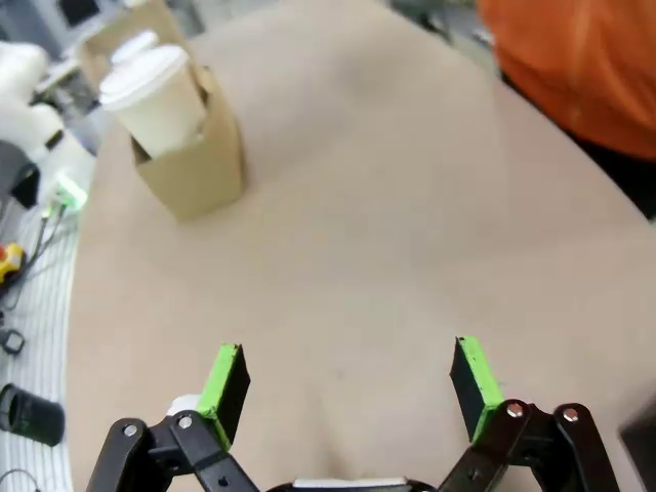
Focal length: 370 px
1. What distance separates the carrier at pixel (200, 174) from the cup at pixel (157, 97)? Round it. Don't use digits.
nine centimetres
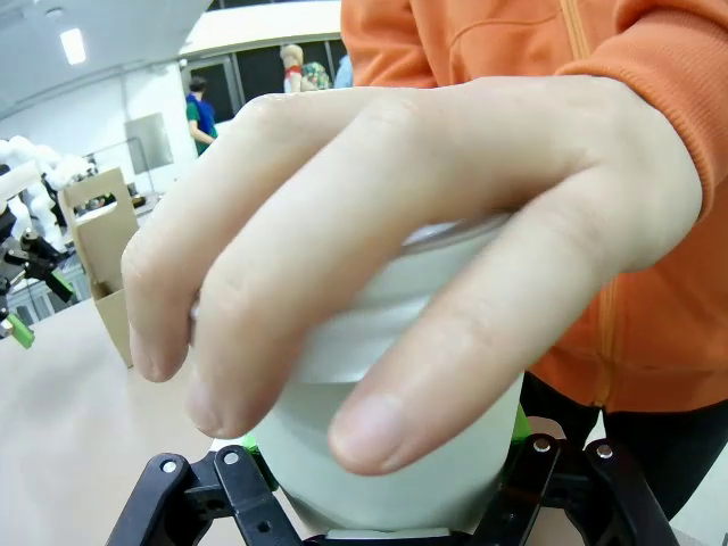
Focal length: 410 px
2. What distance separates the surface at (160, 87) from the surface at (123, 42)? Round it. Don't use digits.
one hundred sixty centimetres
